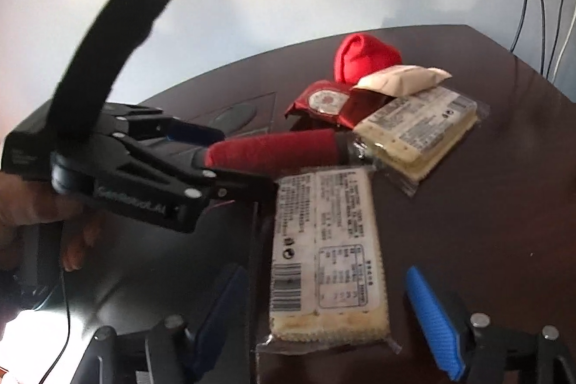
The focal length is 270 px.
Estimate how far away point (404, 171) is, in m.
0.17
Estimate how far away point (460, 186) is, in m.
0.16
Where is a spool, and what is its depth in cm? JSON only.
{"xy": [272, 153], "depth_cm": 17.5}
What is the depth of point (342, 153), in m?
0.18
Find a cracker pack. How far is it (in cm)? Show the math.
Pixel: (324, 262)
Edge pixels: (271, 264), (381, 253)
Apparent span = sqrt((381 - 271)^2 + (264 - 253)^2) = 111 px
Actual span ≈ 5.6 cm
Distance = focal length * actual span / apparent span = 270 * 5.6 / 111 = 13.6 cm
